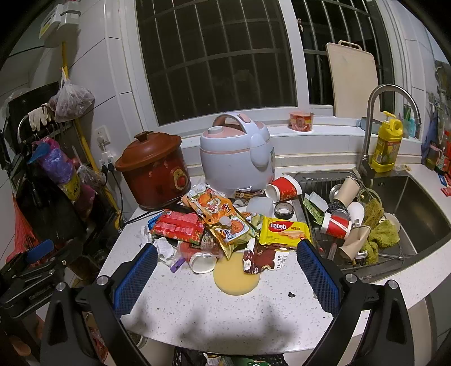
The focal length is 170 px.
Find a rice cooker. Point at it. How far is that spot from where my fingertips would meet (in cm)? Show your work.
Where the fingertips would meet: pixel (228, 243), depth: about 12.9 cm
Rice cooker: pixel (237, 160), depth: about 40.2 cm
Ahead = object depth - fingertip depth = 40.2 - 12.9 = 27.3 cm
Right of the fingertips: about 2.3 cm
Down from the fingertips: about -11.8 cm
Distance = sqrt(ahead^2 + right^2 + down^2) = sqrt(27.3^2 + 2.3^2 + (-11.8)^2) = 29.8 cm
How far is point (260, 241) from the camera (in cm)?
33.4
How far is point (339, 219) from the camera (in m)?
0.39
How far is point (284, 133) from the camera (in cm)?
57.8
